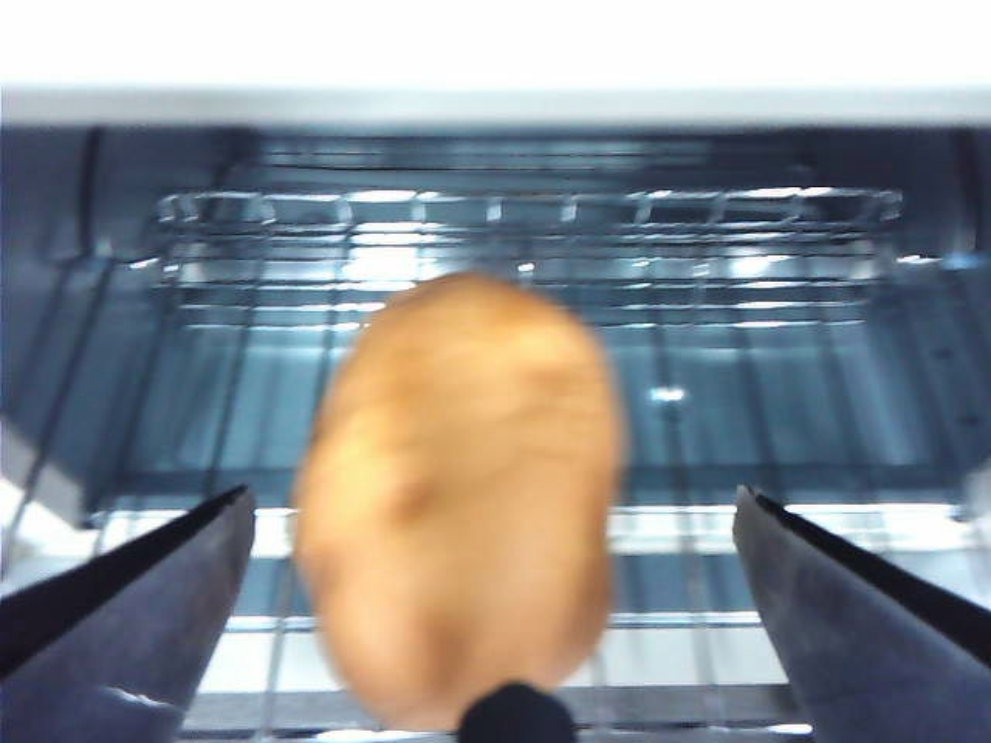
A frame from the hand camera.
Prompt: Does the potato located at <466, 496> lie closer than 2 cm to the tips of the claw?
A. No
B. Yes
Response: B.

